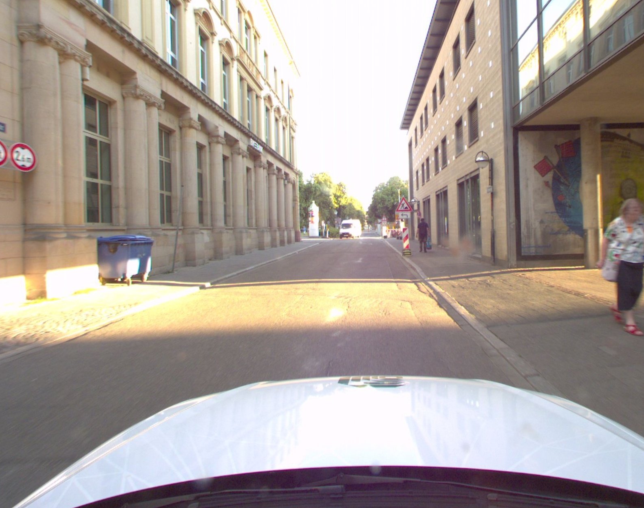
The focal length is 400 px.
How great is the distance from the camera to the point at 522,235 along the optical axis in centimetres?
1102

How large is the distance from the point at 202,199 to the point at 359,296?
12731 millimetres

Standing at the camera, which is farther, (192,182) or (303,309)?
(192,182)

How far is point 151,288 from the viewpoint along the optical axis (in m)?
11.3

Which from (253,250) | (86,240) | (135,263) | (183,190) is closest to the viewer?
(86,240)

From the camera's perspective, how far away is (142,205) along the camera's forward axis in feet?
43.2

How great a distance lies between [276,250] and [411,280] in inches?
676

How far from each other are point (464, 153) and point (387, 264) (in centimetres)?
576

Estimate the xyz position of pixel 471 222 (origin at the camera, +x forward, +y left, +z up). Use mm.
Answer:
(15443, -6124, 1244)

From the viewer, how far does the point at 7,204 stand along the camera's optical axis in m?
9.05

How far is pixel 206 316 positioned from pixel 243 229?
15610 mm

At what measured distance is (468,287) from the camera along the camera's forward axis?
362 inches

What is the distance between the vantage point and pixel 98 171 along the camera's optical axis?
13013 mm

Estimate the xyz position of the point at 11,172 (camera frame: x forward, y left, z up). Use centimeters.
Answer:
(915, 656, 175)

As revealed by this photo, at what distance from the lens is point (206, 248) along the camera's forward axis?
1872cm

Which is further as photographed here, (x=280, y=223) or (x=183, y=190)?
(x=280, y=223)

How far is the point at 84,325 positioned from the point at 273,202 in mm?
23604

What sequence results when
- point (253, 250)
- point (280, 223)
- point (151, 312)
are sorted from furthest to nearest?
point (280, 223), point (253, 250), point (151, 312)

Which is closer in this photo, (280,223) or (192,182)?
(192,182)

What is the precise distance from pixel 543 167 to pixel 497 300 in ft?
19.4

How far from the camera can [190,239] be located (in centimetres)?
1658

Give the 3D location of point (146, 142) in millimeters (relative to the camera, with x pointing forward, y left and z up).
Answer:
(13597, 5714, 3696)

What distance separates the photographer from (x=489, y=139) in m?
12.5
